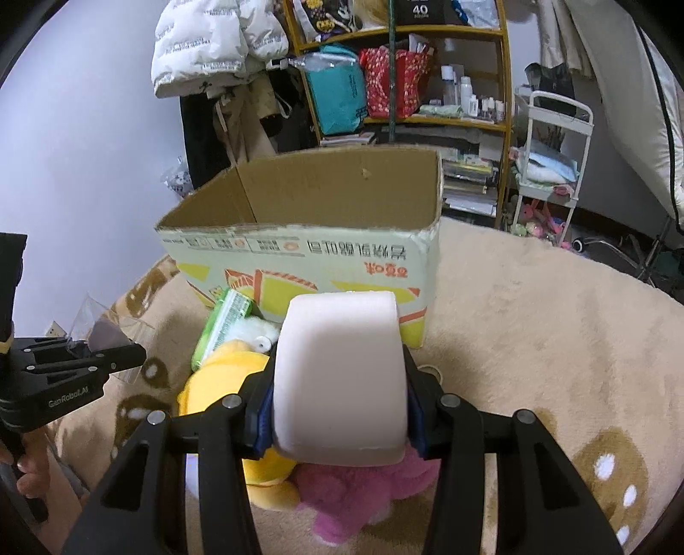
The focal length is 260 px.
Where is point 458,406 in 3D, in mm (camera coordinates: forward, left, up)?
(70, -37, -39)

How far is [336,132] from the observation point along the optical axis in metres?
0.824

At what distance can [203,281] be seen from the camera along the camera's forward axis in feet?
0.776

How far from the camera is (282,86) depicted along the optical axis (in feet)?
2.753

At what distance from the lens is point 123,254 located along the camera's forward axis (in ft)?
2.823

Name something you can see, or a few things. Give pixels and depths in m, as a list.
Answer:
- pink plush (355, 491): 0.109 m
- white trolley (552, 162): 0.516 m
- pale pink roll-shaped cushion (340, 372): 0.087 m

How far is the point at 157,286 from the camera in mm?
344

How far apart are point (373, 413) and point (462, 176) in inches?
36.45

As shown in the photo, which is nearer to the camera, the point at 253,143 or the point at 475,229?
the point at 475,229

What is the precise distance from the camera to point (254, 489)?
0.108m

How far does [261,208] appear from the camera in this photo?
0.330 meters

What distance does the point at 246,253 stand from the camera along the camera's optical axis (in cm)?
18.0

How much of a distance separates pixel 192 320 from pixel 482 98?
39.62 inches

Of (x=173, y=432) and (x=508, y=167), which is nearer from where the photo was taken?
(x=173, y=432)

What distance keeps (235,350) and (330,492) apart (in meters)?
0.110

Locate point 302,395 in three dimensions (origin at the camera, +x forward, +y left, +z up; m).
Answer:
(0.082, 0.013, -0.037)

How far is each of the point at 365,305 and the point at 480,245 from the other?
23.2cm
